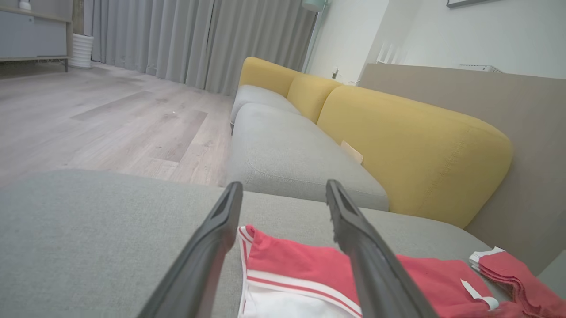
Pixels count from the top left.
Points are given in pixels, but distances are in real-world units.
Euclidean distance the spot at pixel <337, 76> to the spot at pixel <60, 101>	2.35 metres
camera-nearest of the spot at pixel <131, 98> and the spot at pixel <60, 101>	The spot at pixel <60, 101>
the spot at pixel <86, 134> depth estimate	1.17 metres
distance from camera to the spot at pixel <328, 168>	0.77 metres
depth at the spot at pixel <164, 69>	3.22 metres
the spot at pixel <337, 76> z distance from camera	2.26 metres
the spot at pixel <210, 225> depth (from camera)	0.08 metres
